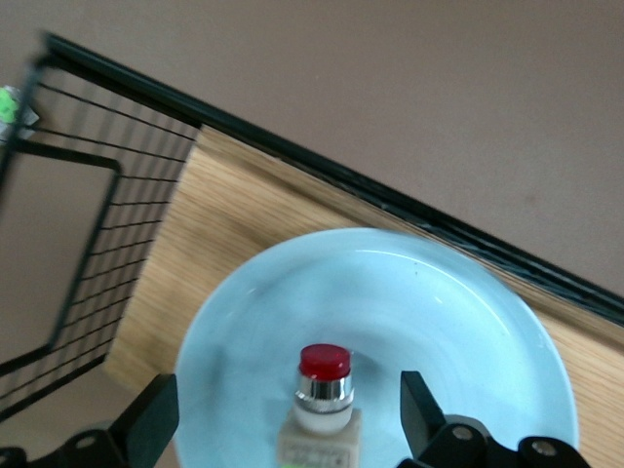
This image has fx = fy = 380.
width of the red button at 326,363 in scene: 22 mm
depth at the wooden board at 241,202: 195 mm
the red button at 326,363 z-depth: 171 mm
